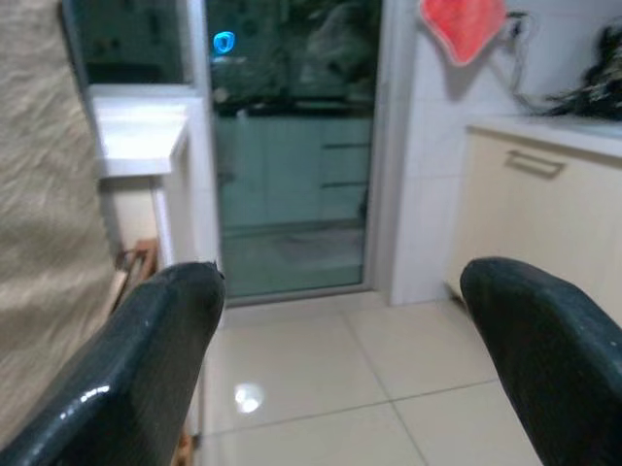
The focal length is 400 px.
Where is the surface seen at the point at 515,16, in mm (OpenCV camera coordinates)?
(594, -649, 1165)

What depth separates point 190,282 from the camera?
3.23 inches

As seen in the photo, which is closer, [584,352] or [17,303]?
[584,352]

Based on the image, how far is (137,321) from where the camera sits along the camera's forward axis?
0.214ft

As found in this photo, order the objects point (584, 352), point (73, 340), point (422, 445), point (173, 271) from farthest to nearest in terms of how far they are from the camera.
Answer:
point (422, 445)
point (73, 340)
point (173, 271)
point (584, 352)

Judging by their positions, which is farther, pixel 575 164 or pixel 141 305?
pixel 575 164

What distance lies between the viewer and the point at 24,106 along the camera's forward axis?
30.5cm

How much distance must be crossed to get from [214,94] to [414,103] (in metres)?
0.597

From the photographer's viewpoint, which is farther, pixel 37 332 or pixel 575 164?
pixel 575 164

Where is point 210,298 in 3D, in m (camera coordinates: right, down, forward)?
(-0.024, 0.015, 0.093)

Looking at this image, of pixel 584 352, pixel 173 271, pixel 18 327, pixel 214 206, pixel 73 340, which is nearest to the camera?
pixel 584 352

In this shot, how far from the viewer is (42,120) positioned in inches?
12.95

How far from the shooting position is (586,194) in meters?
0.936

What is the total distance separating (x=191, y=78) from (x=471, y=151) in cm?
87.7

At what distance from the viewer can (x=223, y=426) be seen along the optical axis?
1003 millimetres

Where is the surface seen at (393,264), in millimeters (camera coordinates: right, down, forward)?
(275, 103, 1397)

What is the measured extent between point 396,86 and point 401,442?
1.002 metres

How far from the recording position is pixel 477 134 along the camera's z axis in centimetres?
124.9

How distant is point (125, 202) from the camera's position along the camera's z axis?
67.7 centimetres

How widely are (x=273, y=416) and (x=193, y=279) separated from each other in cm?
105.5

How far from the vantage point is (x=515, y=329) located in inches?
3.08

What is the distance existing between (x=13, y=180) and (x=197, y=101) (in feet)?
2.769

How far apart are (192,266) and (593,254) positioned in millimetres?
1076
